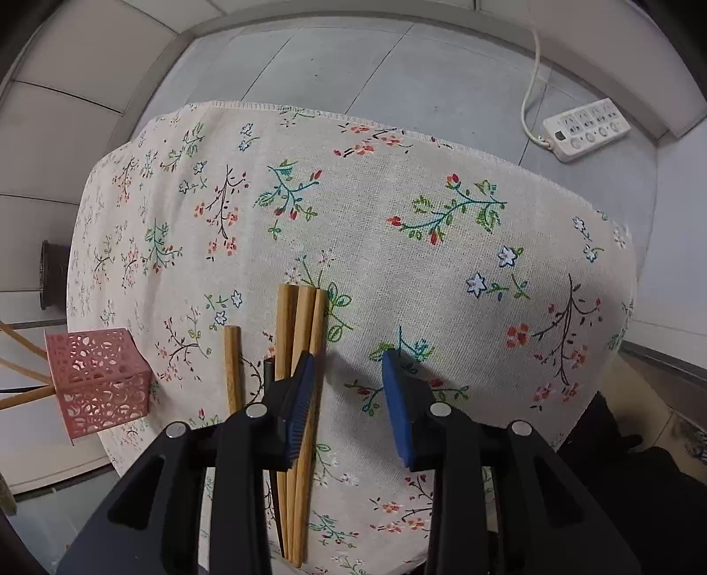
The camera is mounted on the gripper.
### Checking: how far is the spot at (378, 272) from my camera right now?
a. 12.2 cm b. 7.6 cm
a

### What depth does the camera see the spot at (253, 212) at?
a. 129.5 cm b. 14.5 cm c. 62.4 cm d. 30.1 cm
b

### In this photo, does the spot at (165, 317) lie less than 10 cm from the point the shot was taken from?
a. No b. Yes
a

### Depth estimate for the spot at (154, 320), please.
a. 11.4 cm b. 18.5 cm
b

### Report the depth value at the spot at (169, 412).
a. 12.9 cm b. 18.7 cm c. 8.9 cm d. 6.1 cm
b

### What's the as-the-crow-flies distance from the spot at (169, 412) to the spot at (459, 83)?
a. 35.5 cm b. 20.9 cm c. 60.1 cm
c

